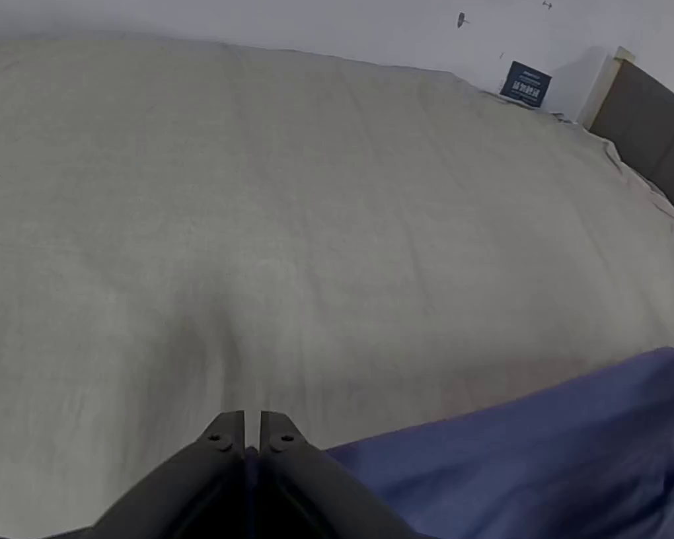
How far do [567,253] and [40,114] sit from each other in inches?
31.58

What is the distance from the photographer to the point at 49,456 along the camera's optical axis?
17.6 centimetres

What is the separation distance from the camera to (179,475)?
0.231 feet

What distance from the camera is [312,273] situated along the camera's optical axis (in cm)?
34.1

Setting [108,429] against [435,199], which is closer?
[108,429]

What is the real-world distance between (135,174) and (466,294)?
1.250 feet

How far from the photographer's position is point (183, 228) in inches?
13.03

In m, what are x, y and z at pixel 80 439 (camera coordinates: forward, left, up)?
(0.192, 0.163, -0.118)

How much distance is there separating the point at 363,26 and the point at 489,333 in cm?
86.2

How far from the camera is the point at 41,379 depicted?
0.203m

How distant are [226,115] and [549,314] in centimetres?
49.8

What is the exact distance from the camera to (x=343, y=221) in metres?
0.401

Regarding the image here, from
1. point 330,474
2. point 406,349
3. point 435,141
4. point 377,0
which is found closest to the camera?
point 330,474

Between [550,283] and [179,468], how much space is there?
484mm

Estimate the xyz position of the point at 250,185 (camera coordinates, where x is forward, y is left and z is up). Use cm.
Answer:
(39.7, 9.3, 9.2)

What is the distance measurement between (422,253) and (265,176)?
0.196 meters

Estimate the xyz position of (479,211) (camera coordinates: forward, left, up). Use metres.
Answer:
(0.496, -0.198, 0.076)

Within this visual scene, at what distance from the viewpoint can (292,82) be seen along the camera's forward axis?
2.086ft

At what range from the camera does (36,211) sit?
0.289 m

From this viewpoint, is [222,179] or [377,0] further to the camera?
[377,0]

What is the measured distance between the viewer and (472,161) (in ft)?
1.947

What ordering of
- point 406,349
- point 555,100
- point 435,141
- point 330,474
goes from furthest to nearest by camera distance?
point 555,100, point 435,141, point 406,349, point 330,474

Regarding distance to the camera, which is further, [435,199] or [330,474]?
[435,199]
